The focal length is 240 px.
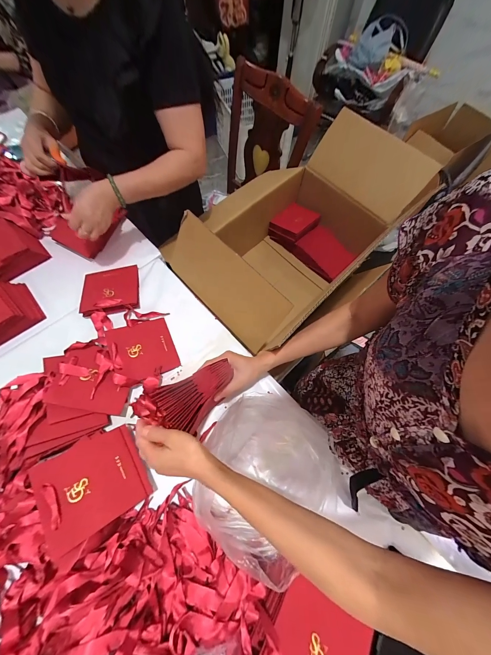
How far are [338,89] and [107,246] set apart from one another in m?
1.75

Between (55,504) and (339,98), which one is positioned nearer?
(55,504)

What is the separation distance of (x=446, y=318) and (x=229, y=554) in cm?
41.4

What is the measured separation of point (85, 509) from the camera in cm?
39.3

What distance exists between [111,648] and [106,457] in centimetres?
24.1

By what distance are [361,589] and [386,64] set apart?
88.11 inches

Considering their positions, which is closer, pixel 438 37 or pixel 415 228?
pixel 415 228

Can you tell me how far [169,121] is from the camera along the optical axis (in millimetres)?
551

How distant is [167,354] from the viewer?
0.58 m

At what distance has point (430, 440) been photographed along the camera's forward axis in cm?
21.1

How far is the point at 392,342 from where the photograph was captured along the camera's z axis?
25.4 cm

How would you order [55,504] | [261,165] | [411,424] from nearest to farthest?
[411,424] < [55,504] < [261,165]

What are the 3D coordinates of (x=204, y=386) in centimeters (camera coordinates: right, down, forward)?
(-7.4, 10.5, 43.0)

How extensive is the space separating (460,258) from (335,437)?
0.36 meters

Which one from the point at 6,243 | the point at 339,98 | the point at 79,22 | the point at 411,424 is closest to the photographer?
the point at 411,424

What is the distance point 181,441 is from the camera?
1.144 ft

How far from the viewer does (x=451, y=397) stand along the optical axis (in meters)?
0.20

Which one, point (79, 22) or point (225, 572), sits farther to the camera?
point (79, 22)

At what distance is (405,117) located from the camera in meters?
1.50

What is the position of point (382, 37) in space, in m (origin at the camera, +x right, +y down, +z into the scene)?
(0.740, -1.566, 1.297)

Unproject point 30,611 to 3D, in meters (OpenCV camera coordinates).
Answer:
(-0.341, 0.449, 0.380)

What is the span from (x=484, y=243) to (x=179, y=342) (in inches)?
21.84

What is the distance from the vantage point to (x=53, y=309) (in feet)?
2.06
